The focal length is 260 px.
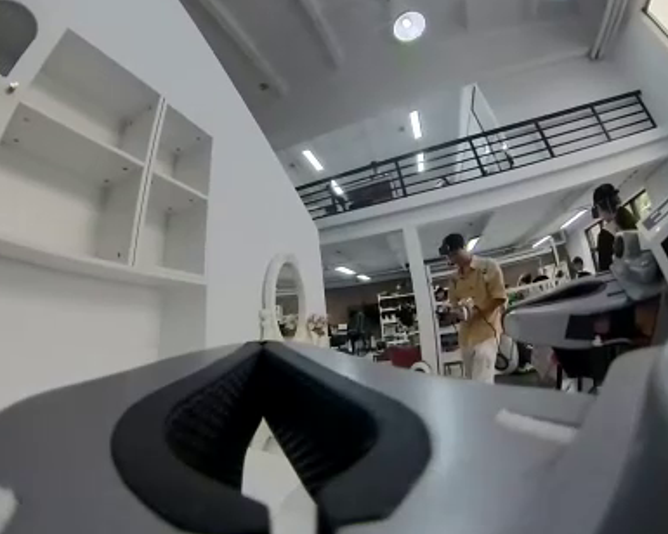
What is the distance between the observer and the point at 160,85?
874 mm

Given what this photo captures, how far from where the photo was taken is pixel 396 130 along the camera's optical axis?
571.8 centimetres

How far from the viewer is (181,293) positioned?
33.24 inches

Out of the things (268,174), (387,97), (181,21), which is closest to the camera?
(181,21)

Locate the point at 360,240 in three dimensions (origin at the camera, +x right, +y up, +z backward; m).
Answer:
(0.506, 0.507, -5.127)

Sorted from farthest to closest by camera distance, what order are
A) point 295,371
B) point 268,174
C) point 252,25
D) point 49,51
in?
1. point 252,25
2. point 268,174
3. point 49,51
4. point 295,371

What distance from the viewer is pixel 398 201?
14.689 ft

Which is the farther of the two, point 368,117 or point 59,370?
point 368,117

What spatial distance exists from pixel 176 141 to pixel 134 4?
894 mm

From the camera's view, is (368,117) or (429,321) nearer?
(429,321)

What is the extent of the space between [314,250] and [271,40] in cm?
439.4

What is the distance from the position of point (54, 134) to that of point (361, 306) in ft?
24.916

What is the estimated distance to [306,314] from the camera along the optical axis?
204.6 cm

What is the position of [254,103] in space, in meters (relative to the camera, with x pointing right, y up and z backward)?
(-1.567, 3.480, -4.674)

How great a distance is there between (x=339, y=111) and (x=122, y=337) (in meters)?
5.944

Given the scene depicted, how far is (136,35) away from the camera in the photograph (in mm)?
695

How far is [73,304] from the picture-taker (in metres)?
0.541

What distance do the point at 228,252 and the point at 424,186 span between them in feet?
14.442

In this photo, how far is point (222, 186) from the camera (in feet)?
4.326

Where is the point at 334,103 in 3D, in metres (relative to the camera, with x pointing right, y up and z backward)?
(0.151, 3.564, -5.126)

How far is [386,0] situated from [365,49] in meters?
1.039

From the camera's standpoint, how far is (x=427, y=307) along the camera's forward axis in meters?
4.086

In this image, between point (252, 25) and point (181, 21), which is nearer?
point (181, 21)
